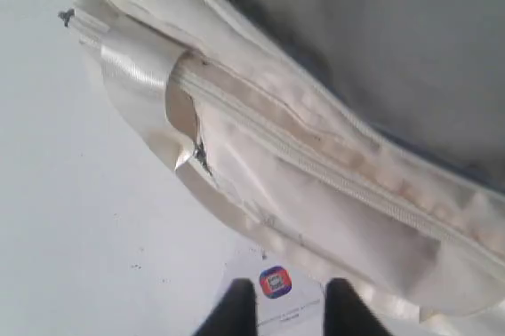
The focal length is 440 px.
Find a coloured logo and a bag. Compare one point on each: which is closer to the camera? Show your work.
Coloured logo: at (271, 288), depth ≈ 10.7 cm
Bag: at (445, 231), depth ≈ 22.0 cm
Depths: 10.7 < 22.0
Answer: coloured logo
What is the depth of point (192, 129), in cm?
27.9
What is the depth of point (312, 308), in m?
0.097
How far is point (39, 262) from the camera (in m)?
0.403
